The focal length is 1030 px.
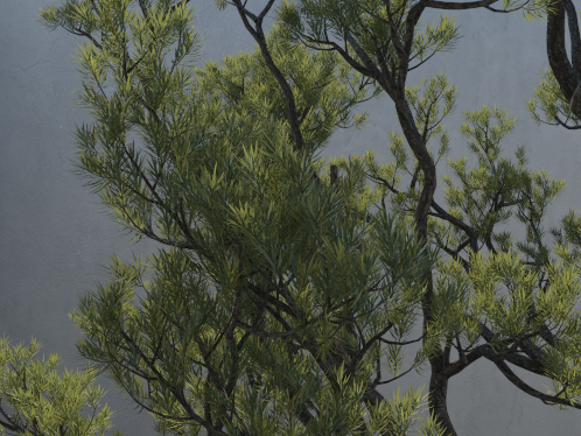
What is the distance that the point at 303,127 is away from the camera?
6.95 feet

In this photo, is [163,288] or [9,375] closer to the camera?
[163,288]

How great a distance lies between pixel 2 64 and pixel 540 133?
272 centimetres

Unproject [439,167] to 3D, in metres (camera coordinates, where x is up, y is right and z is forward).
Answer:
(0.25, 0.75, 5.32)

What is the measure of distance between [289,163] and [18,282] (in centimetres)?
397

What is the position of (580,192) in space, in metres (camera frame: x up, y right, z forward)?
(0.12, 1.51, 5.54)

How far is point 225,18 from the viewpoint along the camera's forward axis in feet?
16.5

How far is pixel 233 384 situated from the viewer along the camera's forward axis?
110 cm

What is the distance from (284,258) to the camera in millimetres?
999

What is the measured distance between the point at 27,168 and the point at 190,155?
12.7 ft

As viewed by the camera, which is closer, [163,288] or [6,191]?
[163,288]

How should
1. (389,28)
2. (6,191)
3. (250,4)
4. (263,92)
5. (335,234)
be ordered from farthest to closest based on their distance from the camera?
(250,4) > (6,191) > (263,92) > (389,28) > (335,234)

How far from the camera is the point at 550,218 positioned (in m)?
5.49

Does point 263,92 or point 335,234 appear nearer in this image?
point 335,234

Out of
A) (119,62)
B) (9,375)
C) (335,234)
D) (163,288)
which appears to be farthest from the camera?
(9,375)

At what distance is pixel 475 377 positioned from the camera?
17.6 feet

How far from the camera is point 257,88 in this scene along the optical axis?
2.36m

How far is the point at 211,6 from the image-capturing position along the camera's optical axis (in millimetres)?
5007

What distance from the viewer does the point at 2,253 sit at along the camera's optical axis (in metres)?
4.70

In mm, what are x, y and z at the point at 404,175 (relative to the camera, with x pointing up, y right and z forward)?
(209, 567, 5262)

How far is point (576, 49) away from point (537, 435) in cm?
315

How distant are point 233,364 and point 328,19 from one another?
25.0 inches

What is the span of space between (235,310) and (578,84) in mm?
1187
